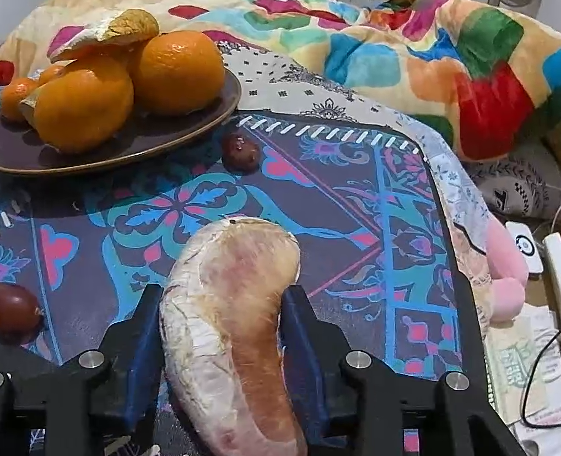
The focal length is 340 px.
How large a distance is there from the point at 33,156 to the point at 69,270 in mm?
99

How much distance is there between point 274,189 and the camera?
178mm

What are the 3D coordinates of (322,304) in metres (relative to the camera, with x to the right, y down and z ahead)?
(0.017, 0.030, 0.132)

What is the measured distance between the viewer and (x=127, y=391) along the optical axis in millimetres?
64

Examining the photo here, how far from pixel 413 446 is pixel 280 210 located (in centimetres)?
12.1

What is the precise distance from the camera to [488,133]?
0.420m

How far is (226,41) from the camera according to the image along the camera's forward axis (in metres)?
0.388

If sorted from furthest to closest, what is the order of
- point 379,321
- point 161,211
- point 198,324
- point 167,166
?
point 167,166, point 161,211, point 379,321, point 198,324

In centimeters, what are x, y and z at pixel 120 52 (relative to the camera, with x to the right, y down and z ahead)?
(-9.1, -10.5, 16.6)

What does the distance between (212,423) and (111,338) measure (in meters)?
0.036

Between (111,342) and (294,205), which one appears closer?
(111,342)

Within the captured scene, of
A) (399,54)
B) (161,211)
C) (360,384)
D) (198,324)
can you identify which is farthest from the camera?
(399,54)

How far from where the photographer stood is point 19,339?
0.098 meters

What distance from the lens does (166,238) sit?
14.7cm

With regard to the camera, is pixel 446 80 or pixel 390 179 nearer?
pixel 390 179

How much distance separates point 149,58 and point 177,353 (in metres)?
0.167

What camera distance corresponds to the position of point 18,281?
0.380 ft

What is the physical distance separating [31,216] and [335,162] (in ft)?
0.573

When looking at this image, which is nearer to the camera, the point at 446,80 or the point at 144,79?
the point at 144,79

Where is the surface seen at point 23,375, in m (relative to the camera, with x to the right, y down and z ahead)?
(-0.090, 0.056, 0.089)

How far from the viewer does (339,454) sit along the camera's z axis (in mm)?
92

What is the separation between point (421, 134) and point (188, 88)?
0.346m

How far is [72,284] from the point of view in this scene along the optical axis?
0.397ft
